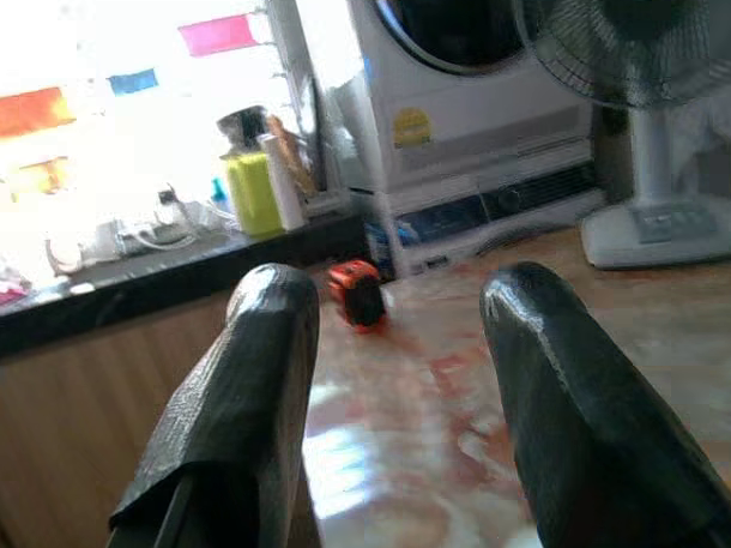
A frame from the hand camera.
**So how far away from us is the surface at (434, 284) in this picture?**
Roughly 84 cm

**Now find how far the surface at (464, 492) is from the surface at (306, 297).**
Roughly 32 cm

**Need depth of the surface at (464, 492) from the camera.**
Roughly 36 cm

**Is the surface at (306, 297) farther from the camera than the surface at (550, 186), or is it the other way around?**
The surface at (550, 186)

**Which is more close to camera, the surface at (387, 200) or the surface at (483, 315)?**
The surface at (483, 315)

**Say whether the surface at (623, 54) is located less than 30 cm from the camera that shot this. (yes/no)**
No

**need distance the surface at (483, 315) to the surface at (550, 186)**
Roughly 115 cm

